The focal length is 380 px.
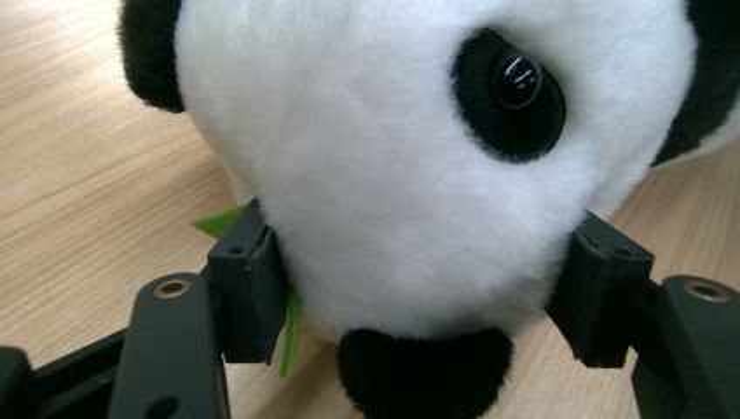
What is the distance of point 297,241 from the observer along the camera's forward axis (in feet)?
0.275

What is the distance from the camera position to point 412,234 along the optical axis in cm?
8.3

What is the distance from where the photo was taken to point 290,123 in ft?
0.277

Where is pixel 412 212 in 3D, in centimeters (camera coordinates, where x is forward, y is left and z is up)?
(8.1, -0.9, 0.0)

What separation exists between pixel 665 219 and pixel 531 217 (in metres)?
0.135

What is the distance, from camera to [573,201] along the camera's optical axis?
8.3 cm

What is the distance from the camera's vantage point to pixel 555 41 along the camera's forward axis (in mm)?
76

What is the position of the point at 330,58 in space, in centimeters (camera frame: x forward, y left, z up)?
(7.6, 0.8, 3.0)

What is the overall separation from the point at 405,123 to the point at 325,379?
8.7 centimetres

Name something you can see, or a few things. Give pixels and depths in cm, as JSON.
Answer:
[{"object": "white fur", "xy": [411, 157], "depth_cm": 7.8}]

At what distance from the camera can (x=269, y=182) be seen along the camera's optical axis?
90 mm

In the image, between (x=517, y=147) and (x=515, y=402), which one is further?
(x=515, y=402)

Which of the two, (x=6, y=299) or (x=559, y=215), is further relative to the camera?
(x=6, y=299)

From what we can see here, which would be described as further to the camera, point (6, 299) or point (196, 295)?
point (6, 299)

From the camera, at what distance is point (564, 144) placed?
8.5cm

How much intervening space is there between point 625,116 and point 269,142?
0.266 ft

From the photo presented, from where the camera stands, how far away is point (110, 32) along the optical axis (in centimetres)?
17.4
